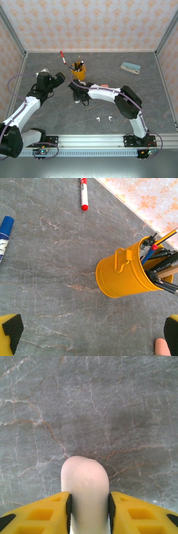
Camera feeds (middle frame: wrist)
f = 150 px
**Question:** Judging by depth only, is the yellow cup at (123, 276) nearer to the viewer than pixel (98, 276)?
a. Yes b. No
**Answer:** a

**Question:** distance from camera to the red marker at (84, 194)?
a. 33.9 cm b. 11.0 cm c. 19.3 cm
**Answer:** a

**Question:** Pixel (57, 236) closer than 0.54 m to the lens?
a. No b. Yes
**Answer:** b

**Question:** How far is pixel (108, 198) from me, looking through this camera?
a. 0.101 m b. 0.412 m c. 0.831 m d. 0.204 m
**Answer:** b

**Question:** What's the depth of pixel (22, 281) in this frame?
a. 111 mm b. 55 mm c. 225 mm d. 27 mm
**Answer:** c

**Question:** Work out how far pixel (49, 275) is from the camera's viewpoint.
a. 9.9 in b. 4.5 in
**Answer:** a

